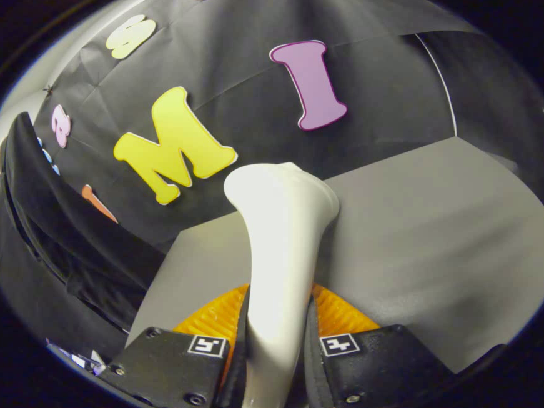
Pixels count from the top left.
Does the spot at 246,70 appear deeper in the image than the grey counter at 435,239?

Yes.

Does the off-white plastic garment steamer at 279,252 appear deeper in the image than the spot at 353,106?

No.

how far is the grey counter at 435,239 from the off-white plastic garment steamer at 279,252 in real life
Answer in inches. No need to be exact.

Around 4 inches, point to point.

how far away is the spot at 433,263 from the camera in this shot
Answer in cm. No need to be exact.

About 9 centimetres from the camera.

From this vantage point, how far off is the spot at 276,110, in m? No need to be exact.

0.50 metres.

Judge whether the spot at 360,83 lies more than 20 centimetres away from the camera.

Yes.

